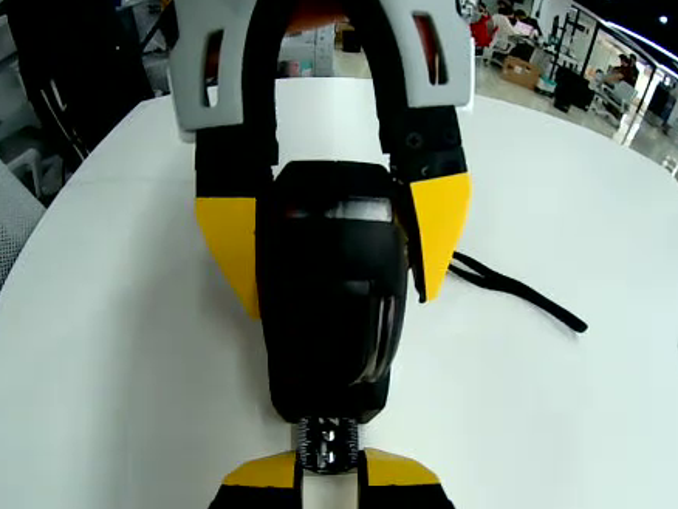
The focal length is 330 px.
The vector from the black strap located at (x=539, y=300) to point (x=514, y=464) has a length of 9.8 cm.
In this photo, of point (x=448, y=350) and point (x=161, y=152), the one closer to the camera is point (x=448, y=350).
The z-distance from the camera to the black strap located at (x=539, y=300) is 16.9 cm.
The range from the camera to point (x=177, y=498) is 9.3 cm.
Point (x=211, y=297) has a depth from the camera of 16.3 cm.
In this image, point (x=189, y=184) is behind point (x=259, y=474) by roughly 15.6 cm.
